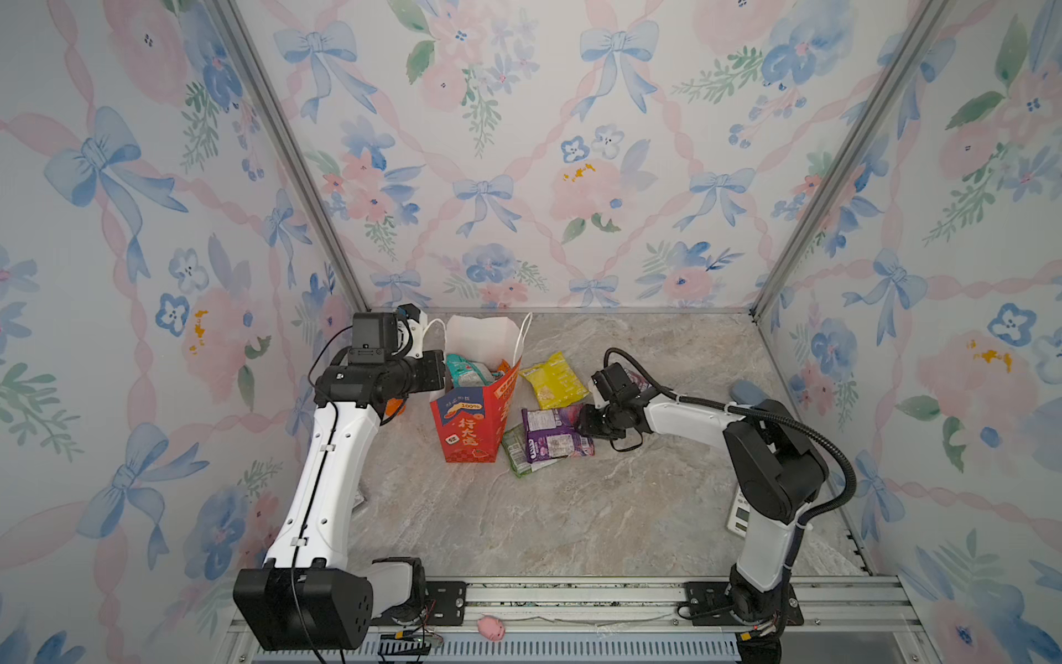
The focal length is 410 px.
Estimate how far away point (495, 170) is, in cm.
95.1
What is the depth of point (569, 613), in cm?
74.9
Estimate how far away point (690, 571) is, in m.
0.79
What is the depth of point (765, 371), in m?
1.10
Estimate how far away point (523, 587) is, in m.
0.78
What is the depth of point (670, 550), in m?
0.82
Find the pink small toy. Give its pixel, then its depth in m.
(494, 628), 0.712 m
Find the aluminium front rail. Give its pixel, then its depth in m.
(636, 620), 0.738 m
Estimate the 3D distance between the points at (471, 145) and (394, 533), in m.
0.84
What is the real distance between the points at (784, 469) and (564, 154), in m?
0.76
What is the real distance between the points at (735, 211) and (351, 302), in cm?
107.0
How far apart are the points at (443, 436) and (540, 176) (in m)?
0.62
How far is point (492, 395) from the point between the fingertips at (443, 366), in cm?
10.9
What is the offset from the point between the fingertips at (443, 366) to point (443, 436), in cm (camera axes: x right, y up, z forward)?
-1.0, -14.1, 4.8
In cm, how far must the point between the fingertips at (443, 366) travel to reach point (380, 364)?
21.7
